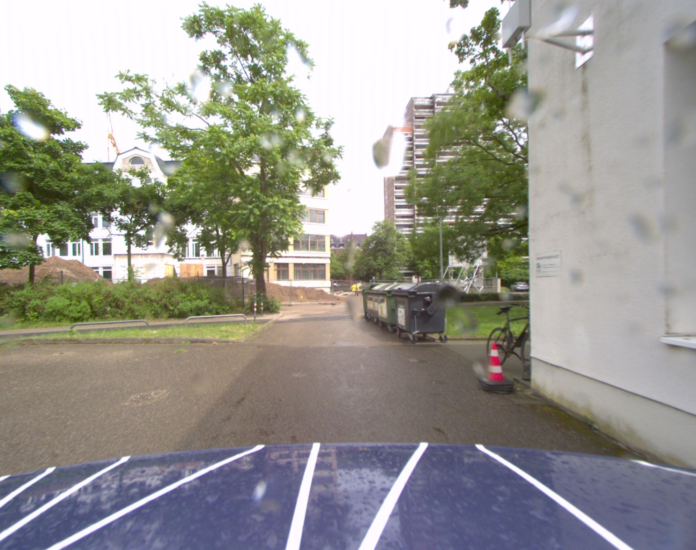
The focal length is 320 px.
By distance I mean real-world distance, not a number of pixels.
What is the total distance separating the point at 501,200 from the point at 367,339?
11627 millimetres

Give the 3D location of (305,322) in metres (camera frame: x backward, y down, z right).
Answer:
(-13.21, 1.99, -1.86)

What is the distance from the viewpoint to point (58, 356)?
263 inches

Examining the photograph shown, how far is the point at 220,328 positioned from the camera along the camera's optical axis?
10400 mm

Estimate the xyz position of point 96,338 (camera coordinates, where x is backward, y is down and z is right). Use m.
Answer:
(-8.52, 1.85, -7.37)

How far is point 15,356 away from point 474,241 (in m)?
19.9

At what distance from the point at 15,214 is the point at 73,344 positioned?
8239mm

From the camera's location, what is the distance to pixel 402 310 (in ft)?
25.5

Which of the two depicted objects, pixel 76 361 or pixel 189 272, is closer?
pixel 76 361

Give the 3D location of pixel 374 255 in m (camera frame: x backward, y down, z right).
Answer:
(-56.63, -3.37, 4.19)

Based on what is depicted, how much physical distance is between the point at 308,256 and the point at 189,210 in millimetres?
30817

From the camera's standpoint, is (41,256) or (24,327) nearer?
(24,327)

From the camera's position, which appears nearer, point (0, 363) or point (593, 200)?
point (593, 200)

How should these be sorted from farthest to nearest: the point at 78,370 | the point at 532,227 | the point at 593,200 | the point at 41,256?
the point at 41,256, the point at 78,370, the point at 532,227, the point at 593,200

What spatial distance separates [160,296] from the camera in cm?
1283

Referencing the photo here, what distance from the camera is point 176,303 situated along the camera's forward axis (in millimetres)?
13151

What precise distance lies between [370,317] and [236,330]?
16.5 ft

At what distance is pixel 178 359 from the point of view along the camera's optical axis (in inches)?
255

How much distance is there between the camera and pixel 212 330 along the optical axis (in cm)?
1023

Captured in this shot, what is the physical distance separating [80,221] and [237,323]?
8.51 metres

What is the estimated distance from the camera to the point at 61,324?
11047 mm

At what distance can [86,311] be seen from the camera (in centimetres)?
1168

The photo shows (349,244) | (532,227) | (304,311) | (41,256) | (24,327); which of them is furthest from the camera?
(349,244)
